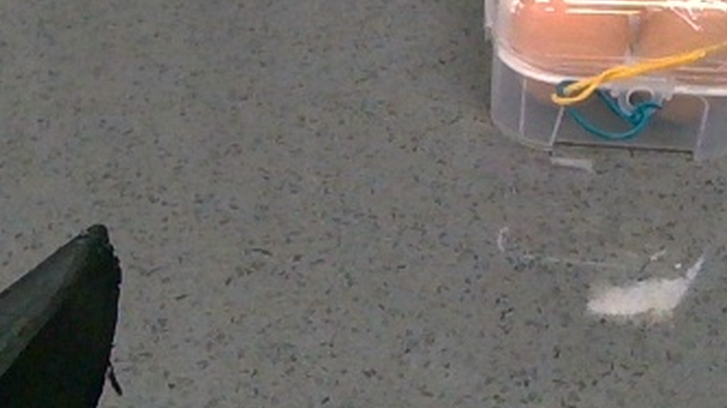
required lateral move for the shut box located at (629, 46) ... right
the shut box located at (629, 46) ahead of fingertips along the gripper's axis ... 18 centimeters
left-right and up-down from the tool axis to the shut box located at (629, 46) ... right: 7 centimeters and down: 7 centimeters
